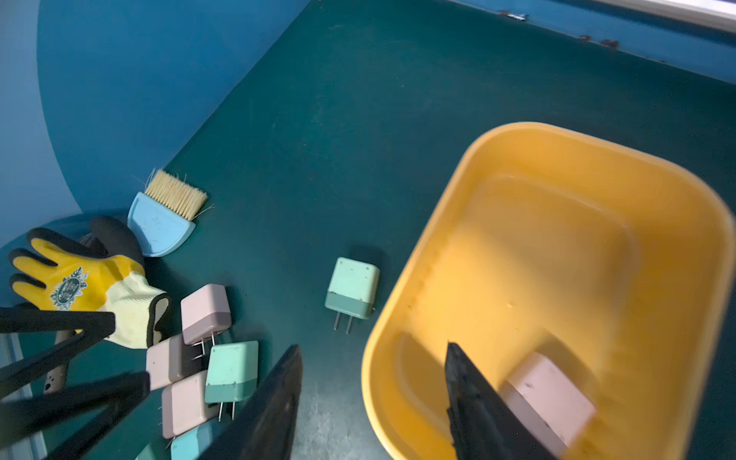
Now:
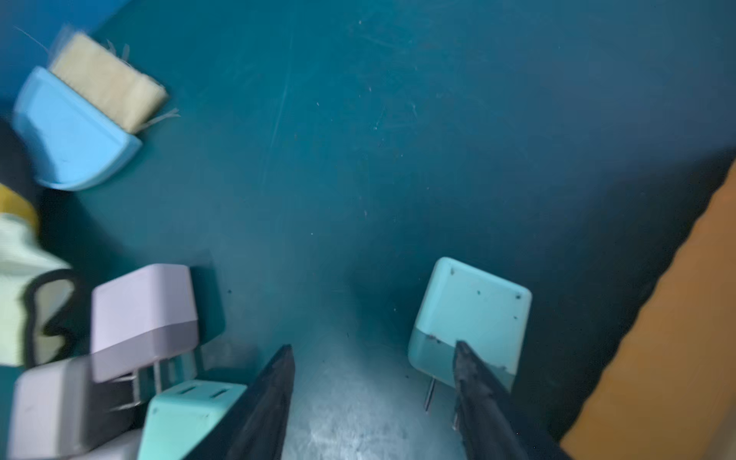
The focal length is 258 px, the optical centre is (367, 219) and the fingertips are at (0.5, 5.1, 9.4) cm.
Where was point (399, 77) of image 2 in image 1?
[324, 171]
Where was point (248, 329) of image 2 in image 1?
[257, 313]
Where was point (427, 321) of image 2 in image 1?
[331, 286]
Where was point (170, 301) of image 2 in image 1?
[217, 301]
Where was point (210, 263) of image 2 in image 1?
[234, 284]
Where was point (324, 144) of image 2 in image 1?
[289, 212]
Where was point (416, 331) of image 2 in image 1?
[328, 291]
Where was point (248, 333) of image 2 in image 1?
[257, 316]
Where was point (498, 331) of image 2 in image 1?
[359, 284]
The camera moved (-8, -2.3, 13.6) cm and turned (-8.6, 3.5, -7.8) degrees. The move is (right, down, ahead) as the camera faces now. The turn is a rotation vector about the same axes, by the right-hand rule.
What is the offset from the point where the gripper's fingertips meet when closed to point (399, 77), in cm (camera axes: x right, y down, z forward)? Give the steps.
In image 1: (324, 171)
Lens distortion: small
Without the rotation = (324, 171) rotated by (8.6, -3.5, 7.8) degrees = (315, 122)
Shift in x = 315 − 399 = -84 px
Pixels from centre = 315 − 367 = -52 px
Depth = (focal length × move right − pixels from centre × move ahead) / shift = (258 × (-8) − (-52) × 13.6) / (-84) = (-2064 − (-707.2)) / (-84) = -1356.8 / (-84) = 16.2 cm
Right of the camera ≈ 2.0 cm
Down from the camera ≈ -8.3 cm
From the fingertips = (right, down, depth) − fingertips = (2.0, -8.3, 16.2) − (0.5, 5.1, 9.4) = (1.5, -13.4, 6.8) cm
Between the fingers? no
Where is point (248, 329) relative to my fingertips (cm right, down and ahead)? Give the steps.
In image 1: (257, 313)
Lens distortion: small
Without the rotation = (257, 313) rotated by (8.6, -3.5, 7.8) degrees = (233, 257)
Shift in y = 257 − 329 = -72 px
Pixels from centre = 257 − 219 = 38 px
Depth = (focal length × move down − pixels from centre × move ahead) / shift = (258 × (-2.3) − 38 × 13.6) / (-72) = (-593.4 − 516.8) / (-72) = -1110.2 / (-72) = 15.4 cm
Right of the camera ≈ -7.1 cm
Down from the camera ≈ 6.1 cm
From the fingertips = (right, down, depth) − fingertips = (-7.1, 6.1, 15.4) − (0.5, 5.1, 9.4) = (-7.6, 1.0, 6.0) cm
Between the fingers? no
